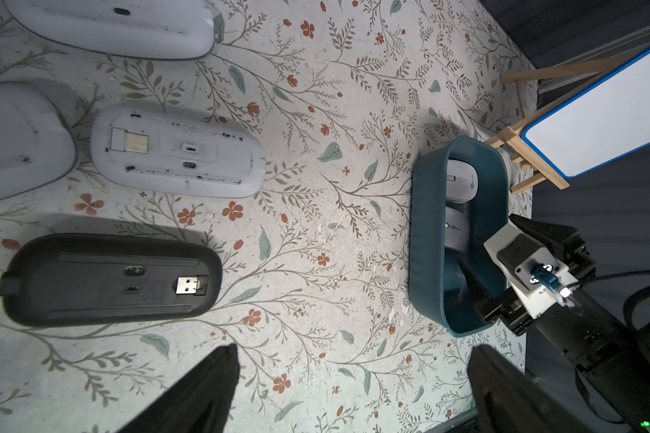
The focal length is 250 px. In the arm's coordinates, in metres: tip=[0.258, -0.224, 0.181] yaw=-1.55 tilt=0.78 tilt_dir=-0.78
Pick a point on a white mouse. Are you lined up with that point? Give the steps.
White mouse: pixel (461, 184)
Where the gripper would land if lowered straight down: (248, 282)
Error right in the image: about 0.284 m
Error up in the image: about 0.106 m
Image right, in the arm's axes = (cos(yaw), sin(yaw)) = (cos(-1.55), sin(-1.55)) = (0.021, -1.000)
Image up, in the arm's axes = (-sin(yaw), cos(yaw)) = (1.000, 0.021)
Move = error right * image right + error up * image up = 0.284 * (0.021, -1.000) + 0.106 * (1.000, 0.021) = (0.112, -0.282) m
Goal = tip + move = (0.258, -0.224) + (0.112, -0.282) = (0.370, -0.506) m
Length of the move = sqrt(0.112^2 + (-0.282)^2) = 0.303 m
Lined up (within 0.02 m)? 0.303 >= 0.02, so no
